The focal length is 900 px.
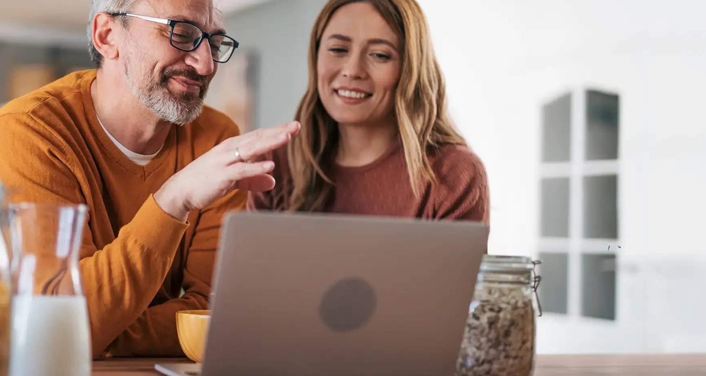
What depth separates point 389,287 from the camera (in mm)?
898

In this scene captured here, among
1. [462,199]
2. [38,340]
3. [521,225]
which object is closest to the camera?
[38,340]

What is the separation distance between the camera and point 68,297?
88 cm

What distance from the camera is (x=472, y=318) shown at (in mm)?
1003

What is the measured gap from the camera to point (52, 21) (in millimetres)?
7177

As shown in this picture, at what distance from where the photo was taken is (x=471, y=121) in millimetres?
4982

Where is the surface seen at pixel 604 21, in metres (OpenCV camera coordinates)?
(1.23, -0.81, 4.44)

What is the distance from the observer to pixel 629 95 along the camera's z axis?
4279mm

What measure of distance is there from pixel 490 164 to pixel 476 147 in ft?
0.41

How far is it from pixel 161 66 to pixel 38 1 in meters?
5.21

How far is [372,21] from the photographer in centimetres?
216

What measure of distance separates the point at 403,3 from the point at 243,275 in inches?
56.7

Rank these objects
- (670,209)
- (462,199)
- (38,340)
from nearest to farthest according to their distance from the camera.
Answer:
(38,340)
(462,199)
(670,209)

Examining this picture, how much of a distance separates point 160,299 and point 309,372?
0.91 meters

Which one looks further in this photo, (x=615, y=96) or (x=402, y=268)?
(x=615, y=96)

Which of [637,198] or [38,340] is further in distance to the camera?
[637,198]

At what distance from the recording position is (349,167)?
2144 millimetres

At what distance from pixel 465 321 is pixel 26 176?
916mm

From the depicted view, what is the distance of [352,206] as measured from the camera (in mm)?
2100

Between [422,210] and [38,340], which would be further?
[422,210]

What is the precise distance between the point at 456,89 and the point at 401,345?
4.16 metres

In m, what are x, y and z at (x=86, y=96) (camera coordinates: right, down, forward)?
(-0.54, -0.19, 1.79)

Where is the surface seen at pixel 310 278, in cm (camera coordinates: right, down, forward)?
(-4, 9, 86)
